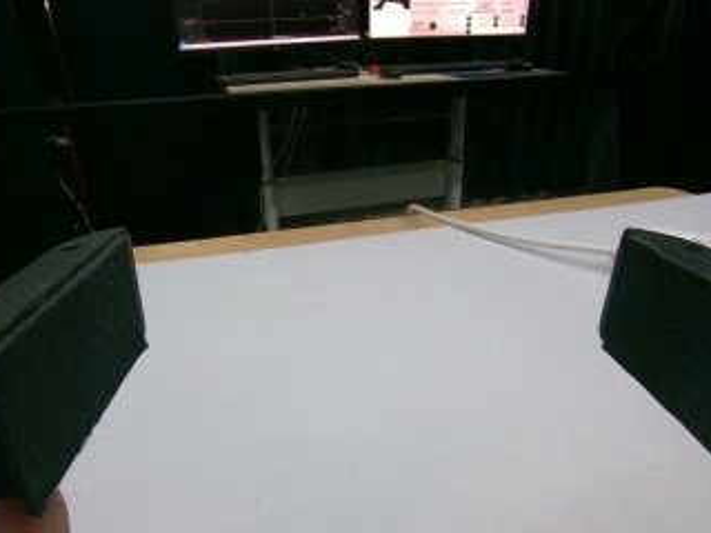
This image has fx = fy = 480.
Depth of the spot at x=305, y=58 minus depth of the spot at x=94, y=440? Roughly is fine. Spell it out.
one thousand four hundred twelve millimetres
Depth reading at the spot at x=292, y=194? Roughly is fine. Spell it out.
one thousand eight hundred thirty-one millimetres
I need to know: is the spot at x=505, y=511 over 100 millimetres from the camera?
yes
